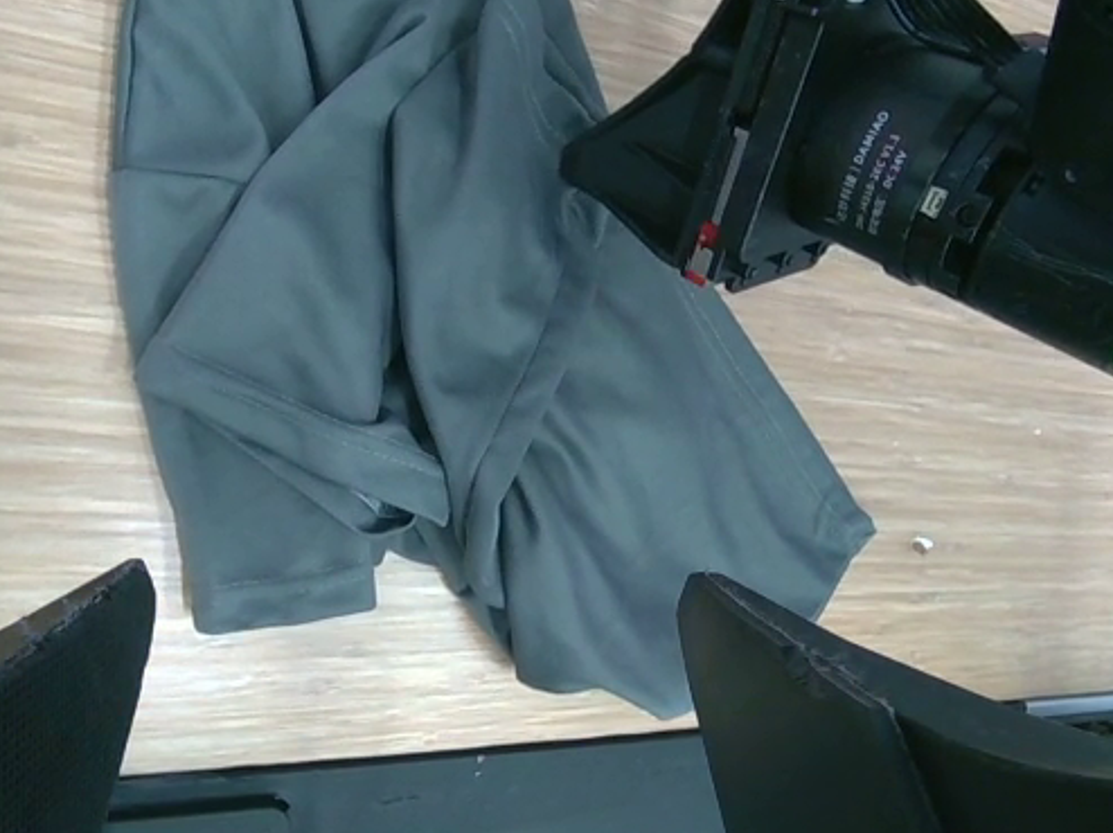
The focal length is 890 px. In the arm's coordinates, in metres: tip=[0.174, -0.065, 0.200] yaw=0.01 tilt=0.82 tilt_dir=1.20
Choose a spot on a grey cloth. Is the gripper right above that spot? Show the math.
Grey cloth: pixel (408, 350)
Going straight down, the gripper lands at: (241, 460)
Error right in the picture ≈ 0.056 m
Error up in the picture ≈ 0.037 m
Picture right, in the arm's axes = (cos(yaw), sin(yaw)) = (cos(0.01), sin(0.01)) = (1.000, 0.010)
Picture up, in the arm's axes = (-sin(yaw), cos(yaw)) = (-0.010, 1.000)
Move = error right · picture right + error up · picture up = 0.056 · (1.000, 0.010) + 0.037 · (-0.010, 1.000) = (0.056, 0.038) m
New position = tip + move = (0.174, -0.065) + (0.056, 0.038) = (0.230, -0.027) m
Length of the move = √(0.056² + 0.038²) = 0.068 m
Lined up (within 0.02 m)? 0.068 ≥ 0.02, so no
